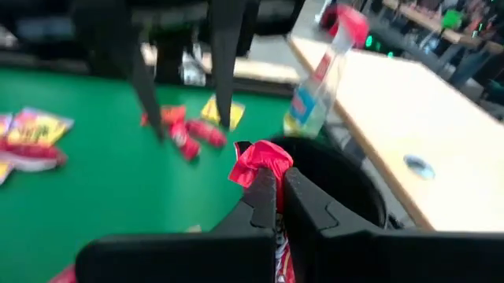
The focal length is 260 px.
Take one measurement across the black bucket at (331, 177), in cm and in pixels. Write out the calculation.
Actual span ≈ 15.4 cm
Opposite edges: (288, 137), (386, 210)
Span in pixels = √((386 − 288)² + (210 − 137)²) = 122 px
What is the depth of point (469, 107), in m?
1.017
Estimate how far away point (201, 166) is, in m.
0.450
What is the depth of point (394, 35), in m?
3.711
